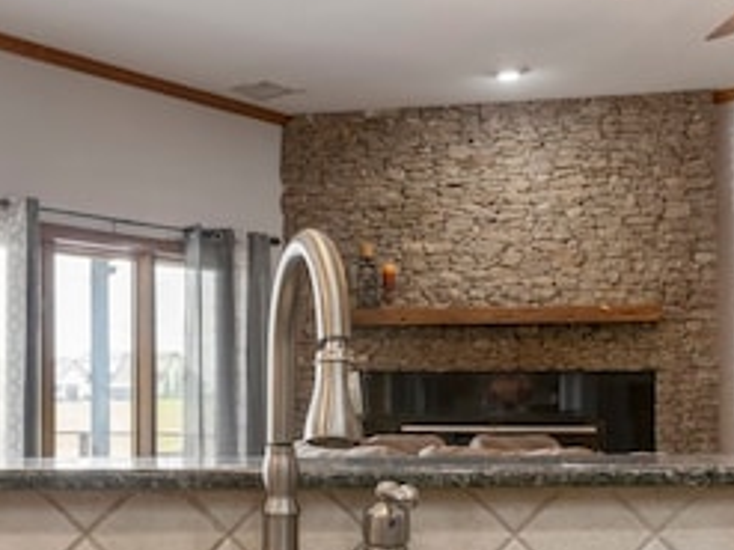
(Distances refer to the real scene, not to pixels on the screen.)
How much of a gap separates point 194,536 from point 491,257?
17.8 feet

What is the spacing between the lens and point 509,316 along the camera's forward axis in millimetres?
6469

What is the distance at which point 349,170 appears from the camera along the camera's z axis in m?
6.80

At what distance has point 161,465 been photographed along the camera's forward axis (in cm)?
144

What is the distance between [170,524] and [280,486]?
0.18m

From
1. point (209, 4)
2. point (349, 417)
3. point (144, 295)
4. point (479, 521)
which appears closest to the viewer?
point (349, 417)

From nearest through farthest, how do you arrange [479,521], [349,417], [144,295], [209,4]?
[349,417] < [479,521] < [209,4] < [144,295]

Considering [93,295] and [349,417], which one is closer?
[349,417]

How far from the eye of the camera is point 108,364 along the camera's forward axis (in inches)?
223

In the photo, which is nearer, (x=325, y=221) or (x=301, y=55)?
(x=301, y=55)

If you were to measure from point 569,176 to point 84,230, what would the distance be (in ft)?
9.14

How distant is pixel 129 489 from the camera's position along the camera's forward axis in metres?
1.33

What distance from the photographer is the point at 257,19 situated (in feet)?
16.8

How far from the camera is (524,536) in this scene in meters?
1.38

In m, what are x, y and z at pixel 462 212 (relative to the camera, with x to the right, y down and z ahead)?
(0.54, -0.35, 6.70)

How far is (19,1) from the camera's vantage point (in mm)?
4787

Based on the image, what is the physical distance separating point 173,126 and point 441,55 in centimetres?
151

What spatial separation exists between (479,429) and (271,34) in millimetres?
2526

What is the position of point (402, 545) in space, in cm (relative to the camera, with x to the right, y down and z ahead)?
(4, 31, 125)

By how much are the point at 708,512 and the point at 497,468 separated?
10.2 inches

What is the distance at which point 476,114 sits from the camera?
6.75 meters

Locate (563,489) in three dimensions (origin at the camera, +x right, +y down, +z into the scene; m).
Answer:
(0.24, 0.27, 1.39)

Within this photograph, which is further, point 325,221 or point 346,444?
point 325,221
